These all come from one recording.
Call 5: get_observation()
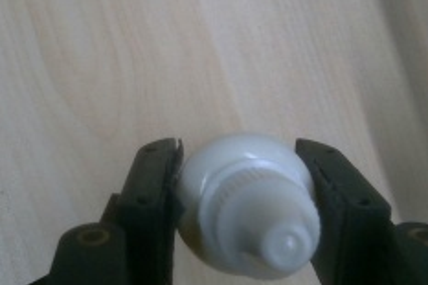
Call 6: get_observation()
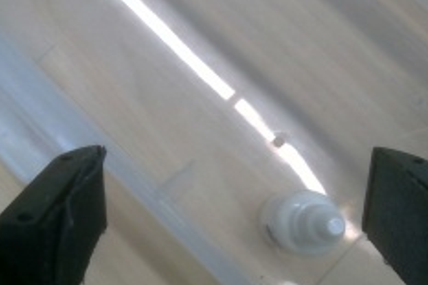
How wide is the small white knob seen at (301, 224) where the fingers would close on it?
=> 4.1 cm
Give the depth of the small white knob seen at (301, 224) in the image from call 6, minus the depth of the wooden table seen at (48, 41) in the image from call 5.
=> 9.3 cm
